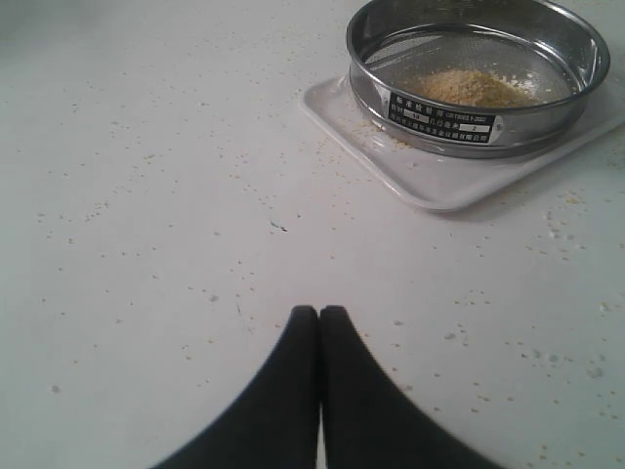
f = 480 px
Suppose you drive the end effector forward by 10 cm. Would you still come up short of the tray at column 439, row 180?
yes
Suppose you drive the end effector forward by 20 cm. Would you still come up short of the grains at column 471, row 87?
yes
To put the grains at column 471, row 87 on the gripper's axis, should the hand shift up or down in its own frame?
up
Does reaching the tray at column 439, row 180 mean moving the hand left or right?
right
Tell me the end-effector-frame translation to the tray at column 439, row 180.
right 9.1 cm; down 2.7 cm; forward 23.0 cm
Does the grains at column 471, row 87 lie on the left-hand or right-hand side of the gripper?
right
